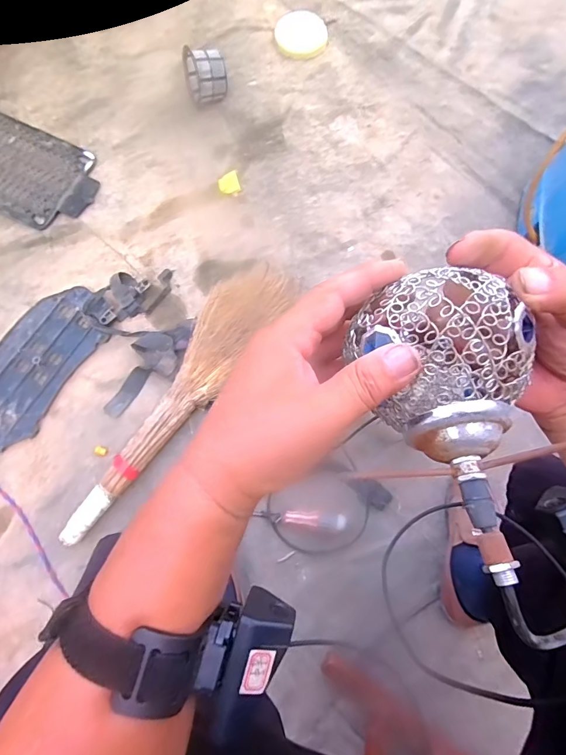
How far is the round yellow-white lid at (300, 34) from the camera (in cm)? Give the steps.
Edges: (273, 34), (328, 34)
Physical size ≈ 14.2 cm
Size in pixels = 328 - 273 = 55 px
Focal length ≈ 390 px
Distance from the camera = focal length × physical size / size in pixels = 390 × 14.2 / 55 = 100.7 cm
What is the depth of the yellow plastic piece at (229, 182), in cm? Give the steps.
Edges: (227, 173), (233, 195)
Physical size ≈ 5.2 cm
Size in pixels = √((233 - 227)² + (195 - 173)²) = 23 px
Distance from the camera = focal length × physical size / size in pixels = 390 × 5.2 / 23 = 88.2 cm
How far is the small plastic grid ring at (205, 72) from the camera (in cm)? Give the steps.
Edges: (202, 48), (202, 105)
Physical size ≈ 13.3 cm
Size in pixels = 105 - 48 = 57 px
Distance from the camera = focal length × physical size / size in pixels = 390 × 13.3 / 57 = 91.0 cm
